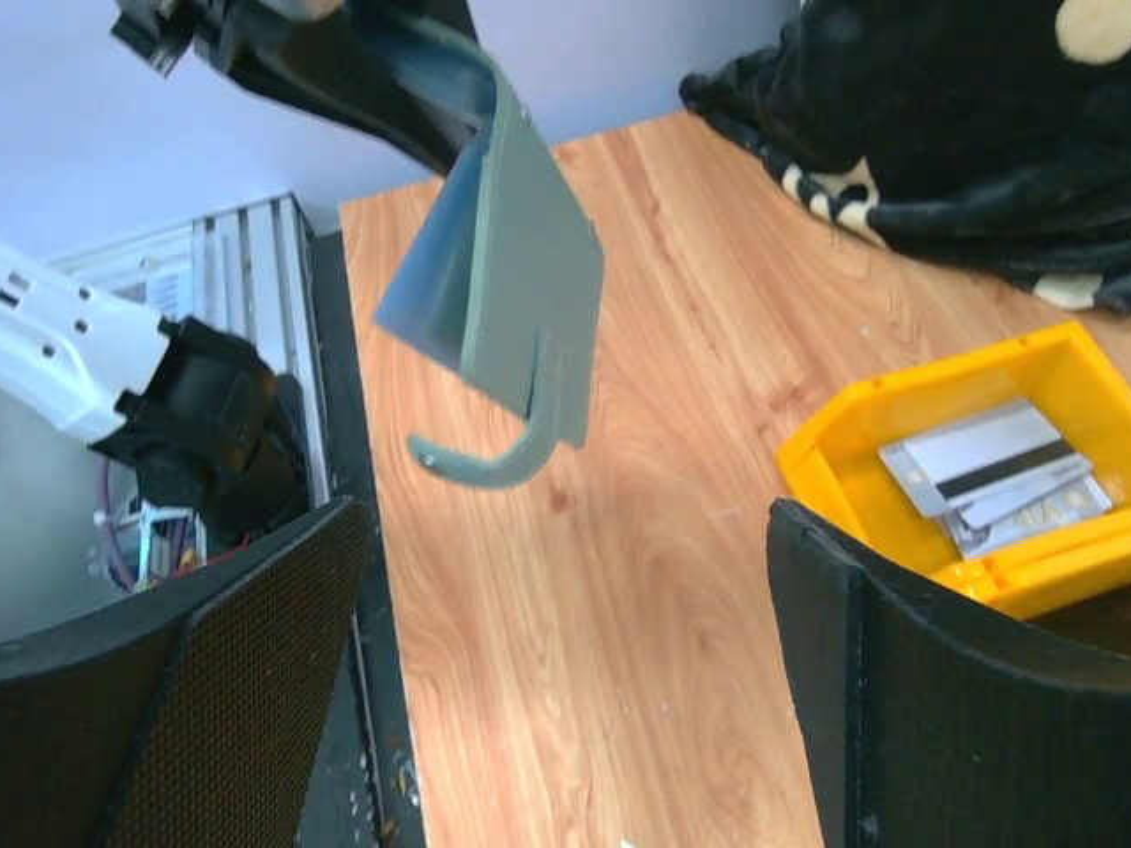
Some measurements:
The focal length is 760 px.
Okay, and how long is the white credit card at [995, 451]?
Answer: 0.102 m
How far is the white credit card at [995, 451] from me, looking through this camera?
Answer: 0.446 m
